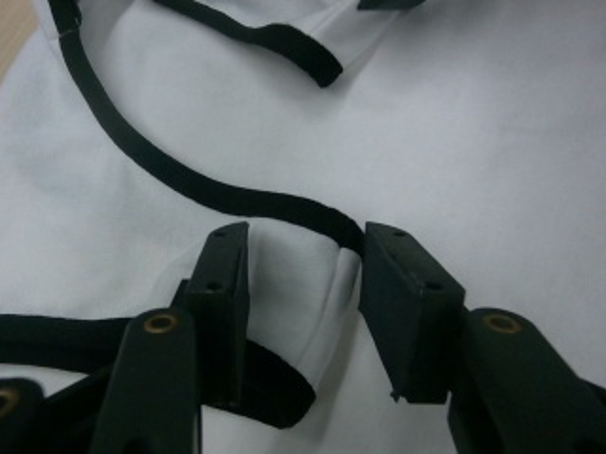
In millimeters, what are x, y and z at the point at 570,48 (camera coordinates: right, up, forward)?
(85, 57, 136)

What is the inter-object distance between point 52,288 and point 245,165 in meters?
0.074

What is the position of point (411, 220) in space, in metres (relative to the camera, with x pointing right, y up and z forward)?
(0.032, 0.002, 0.125)

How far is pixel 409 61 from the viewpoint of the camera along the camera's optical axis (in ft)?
0.472

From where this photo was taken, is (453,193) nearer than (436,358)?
No

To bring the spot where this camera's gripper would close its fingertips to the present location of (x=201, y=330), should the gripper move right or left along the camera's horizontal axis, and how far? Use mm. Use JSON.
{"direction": "left", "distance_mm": 19}

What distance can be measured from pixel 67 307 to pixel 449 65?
0.478 ft

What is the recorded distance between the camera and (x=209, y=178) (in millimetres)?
134

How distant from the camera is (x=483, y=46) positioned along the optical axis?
141mm

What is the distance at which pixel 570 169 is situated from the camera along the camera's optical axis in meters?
0.123

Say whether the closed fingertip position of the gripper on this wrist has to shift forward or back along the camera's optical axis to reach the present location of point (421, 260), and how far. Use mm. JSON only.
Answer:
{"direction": "back", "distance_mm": 33}

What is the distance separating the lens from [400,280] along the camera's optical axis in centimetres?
7.7

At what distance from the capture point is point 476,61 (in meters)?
0.140

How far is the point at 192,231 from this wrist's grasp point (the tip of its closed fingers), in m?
0.036

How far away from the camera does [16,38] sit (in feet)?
0.614

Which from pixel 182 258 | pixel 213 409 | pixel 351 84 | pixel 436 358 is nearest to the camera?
pixel 436 358

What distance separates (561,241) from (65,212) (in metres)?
0.156

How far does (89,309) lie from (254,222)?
5.6 centimetres

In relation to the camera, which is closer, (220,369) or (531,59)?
(220,369)

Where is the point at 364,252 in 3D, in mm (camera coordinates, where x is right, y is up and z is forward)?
(14, -6, 97)

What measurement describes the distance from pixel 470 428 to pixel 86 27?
20.7cm

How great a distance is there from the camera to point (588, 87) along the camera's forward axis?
0.131 meters

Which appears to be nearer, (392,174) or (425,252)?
(425,252)

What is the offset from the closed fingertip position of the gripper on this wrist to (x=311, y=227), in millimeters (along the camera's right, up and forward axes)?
(1, 7, -5)

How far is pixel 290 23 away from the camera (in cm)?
15.5

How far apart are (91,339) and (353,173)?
91 millimetres

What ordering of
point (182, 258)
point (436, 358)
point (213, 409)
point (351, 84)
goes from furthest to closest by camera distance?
point (351, 84) → point (182, 258) → point (213, 409) → point (436, 358)
